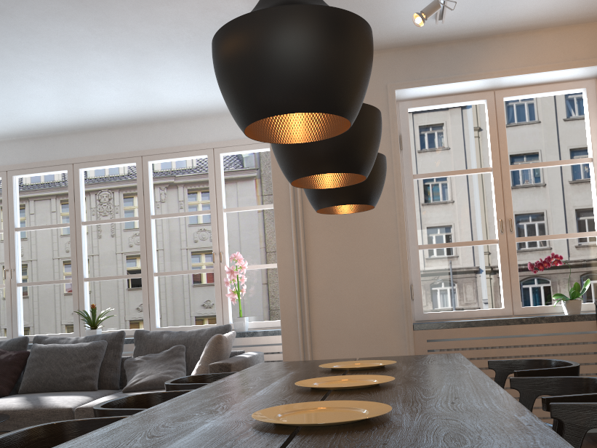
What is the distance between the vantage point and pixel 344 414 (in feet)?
5.34

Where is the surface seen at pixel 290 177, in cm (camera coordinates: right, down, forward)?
(-3, -16, 229)

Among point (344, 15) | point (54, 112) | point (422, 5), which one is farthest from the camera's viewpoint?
point (54, 112)

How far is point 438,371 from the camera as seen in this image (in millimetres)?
2542

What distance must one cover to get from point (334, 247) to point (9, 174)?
3.47 metres

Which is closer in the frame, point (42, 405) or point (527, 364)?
point (527, 364)

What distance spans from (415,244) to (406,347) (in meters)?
0.79

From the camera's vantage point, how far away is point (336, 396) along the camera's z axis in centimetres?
198

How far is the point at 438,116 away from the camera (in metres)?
55.7

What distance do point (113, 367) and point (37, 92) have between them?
2.25 meters

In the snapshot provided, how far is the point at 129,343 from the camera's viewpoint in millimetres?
5457

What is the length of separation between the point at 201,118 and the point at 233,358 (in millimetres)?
2464

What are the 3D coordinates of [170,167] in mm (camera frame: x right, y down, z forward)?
(-12491, -5468, 63042)

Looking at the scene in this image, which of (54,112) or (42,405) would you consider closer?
(42,405)

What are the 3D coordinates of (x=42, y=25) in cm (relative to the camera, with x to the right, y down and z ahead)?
(-156, -121, 399)

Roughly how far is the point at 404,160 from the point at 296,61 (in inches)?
137

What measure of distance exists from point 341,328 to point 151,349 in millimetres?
1570

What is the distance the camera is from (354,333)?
4.54 meters

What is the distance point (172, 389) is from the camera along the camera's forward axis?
2.75m

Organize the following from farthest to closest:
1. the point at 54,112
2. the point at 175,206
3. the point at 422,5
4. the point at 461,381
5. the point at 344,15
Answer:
the point at 175,206 → the point at 54,112 → the point at 422,5 → the point at 461,381 → the point at 344,15

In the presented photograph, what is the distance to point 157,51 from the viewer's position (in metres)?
4.49

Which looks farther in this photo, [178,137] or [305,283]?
[178,137]

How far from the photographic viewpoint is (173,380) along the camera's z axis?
2.94 metres
